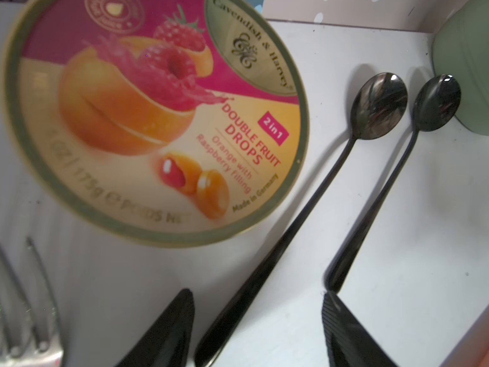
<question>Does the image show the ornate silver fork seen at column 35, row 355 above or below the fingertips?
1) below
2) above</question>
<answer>1</answer>
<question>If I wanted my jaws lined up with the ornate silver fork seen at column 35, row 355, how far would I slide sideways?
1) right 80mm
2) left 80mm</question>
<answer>2</answer>
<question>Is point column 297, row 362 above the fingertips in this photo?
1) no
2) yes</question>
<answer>1</answer>
